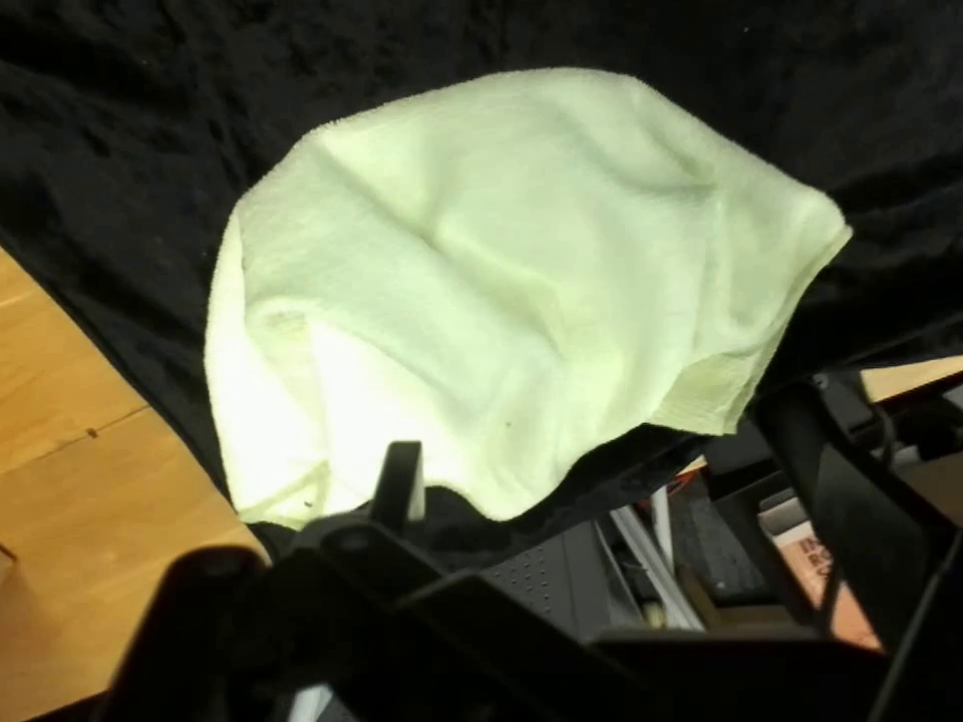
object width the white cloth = 6.5 inches
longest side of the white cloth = 10.2 inches
